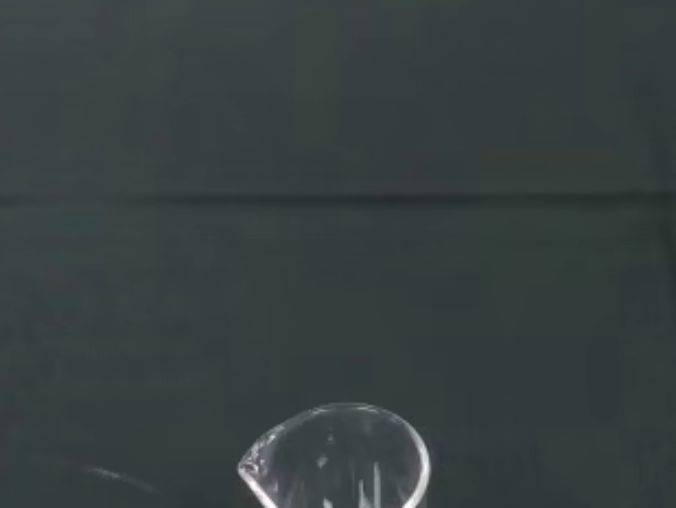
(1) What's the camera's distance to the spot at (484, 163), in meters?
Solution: ~0.825 m.
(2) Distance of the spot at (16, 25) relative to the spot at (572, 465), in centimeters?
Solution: ~54.2 cm.
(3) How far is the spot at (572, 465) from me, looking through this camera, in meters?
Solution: ~0.638 m.
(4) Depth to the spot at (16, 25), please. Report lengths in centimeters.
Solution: ~97.2 cm.
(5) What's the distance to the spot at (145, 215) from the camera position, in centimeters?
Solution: ~80.3 cm.
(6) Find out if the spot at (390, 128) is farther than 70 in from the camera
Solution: No.
